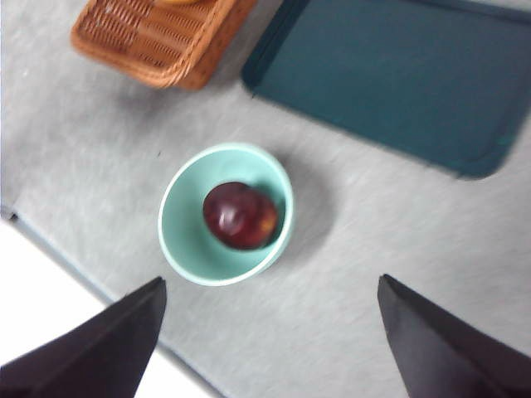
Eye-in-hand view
- Were the photo reflected across its horizontal midline, where would the basket at (161, 43) end up, left or right?
- Left.
- Pulling the dark green tray at (426, 78) to centre it in the picture: is the trailing edge its left or right side?
- Right.
- Viewed in portrait after a clockwise quarter-turn, does the basket at (161, 43) lie toward the bottom or top?
- Top.
- If the dark green tray at (426, 78) were pushed a little toward the left edge of the frame, would it get farther from the centre?
- No.
